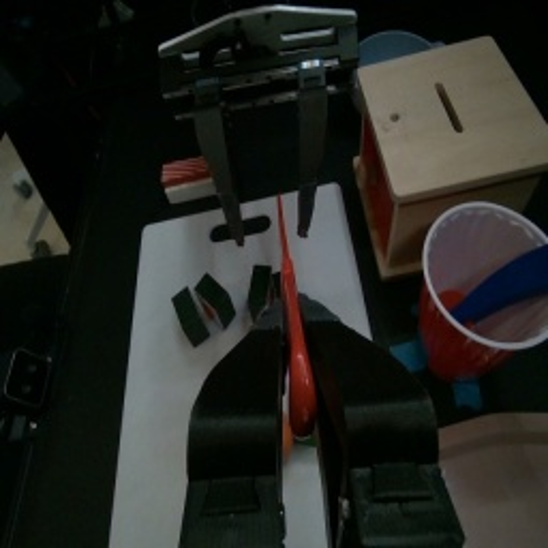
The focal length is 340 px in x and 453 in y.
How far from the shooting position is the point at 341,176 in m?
0.458

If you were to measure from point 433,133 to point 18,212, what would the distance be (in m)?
1.889

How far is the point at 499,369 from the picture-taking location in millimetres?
323

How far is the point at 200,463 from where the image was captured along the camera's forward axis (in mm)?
70

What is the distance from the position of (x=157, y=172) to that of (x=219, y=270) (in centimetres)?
18.7

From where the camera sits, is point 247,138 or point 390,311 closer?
point 390,311

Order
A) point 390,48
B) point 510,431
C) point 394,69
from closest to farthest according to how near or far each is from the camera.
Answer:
point 510,431 < point 394,69 < point 390,48

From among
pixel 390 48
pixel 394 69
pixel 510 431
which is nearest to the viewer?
pixel 510 431

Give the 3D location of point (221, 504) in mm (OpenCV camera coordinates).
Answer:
(-11, 35, 67)

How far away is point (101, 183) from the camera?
52.3cm

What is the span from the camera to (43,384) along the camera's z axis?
37.1cm

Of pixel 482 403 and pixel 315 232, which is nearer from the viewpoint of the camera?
pixel 482 403

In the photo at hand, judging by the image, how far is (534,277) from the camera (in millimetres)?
247

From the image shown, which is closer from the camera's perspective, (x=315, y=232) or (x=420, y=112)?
(x=420, y=112)

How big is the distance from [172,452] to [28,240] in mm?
1497

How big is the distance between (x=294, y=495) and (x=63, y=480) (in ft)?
0.754

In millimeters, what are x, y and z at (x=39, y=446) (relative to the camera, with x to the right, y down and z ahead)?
(-248, 137, 350)

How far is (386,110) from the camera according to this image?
1.107ft

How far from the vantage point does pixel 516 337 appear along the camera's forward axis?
267 mm

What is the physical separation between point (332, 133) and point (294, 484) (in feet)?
1.190

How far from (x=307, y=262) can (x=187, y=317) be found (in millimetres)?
147

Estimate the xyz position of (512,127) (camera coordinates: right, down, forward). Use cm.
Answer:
(21.5, -9.9, 30.1)

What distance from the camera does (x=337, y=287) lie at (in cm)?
38.2
